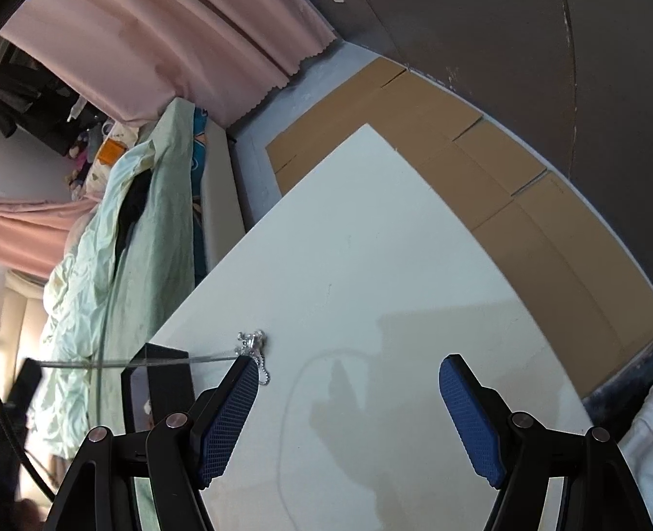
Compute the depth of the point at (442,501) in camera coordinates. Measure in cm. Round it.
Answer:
about 12 centimeters
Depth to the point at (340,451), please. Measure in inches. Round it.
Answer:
about 7 inches
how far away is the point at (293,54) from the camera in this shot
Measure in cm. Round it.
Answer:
about 127 centimeters
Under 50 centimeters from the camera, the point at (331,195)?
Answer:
yes
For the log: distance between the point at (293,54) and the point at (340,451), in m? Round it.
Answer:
about 1.65 meters
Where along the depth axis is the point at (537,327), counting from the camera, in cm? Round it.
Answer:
about 13 centimeters
